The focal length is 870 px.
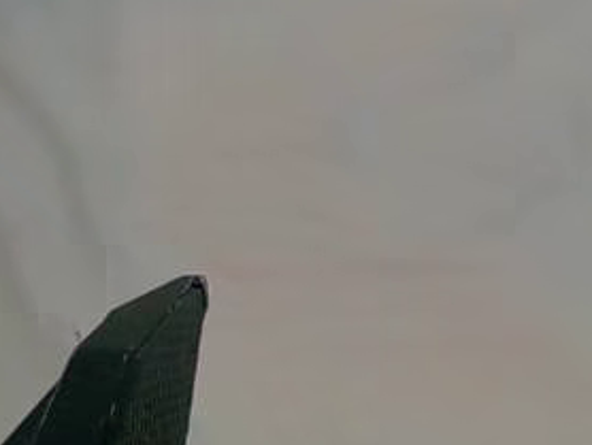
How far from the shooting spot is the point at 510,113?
1.641 feet

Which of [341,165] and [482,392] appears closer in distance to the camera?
[482,392]

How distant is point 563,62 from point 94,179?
286 millimetres

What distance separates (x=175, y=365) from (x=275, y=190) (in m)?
0.381

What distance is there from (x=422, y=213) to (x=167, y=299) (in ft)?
1.201

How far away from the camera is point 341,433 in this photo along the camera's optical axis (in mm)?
391

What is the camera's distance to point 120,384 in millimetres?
84

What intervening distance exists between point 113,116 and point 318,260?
0.163m

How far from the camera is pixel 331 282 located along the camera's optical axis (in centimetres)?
44.1

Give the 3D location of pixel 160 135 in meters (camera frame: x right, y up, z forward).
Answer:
(-0.077, 0.051, 0.513)

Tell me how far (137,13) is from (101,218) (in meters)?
0.167

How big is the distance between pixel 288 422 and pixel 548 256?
0.512 ft

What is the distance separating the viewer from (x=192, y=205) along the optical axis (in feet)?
1.573

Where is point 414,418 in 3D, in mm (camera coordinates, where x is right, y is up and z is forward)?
(54, -88, 392)

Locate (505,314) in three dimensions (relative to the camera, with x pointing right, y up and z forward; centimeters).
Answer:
(10.3, -4.5, 41.9)

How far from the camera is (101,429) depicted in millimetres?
79

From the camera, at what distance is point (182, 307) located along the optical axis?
0.347ft

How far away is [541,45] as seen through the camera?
20.94 inches

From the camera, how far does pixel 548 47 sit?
53.0cm
